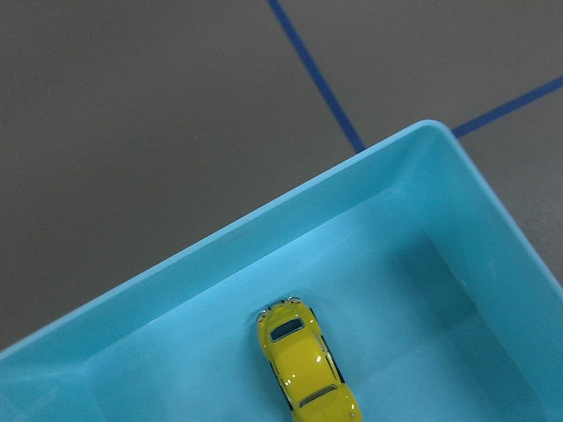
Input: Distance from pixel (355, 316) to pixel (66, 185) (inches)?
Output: It's about 11.0 inches.
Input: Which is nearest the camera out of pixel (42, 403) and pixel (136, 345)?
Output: That's pixel (42, 403).
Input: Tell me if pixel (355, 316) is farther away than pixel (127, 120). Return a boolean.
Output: False
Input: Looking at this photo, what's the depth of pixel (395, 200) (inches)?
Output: About 13.7 inches from the camera.
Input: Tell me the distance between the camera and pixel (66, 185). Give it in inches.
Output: About 14.4 inches from the camera.
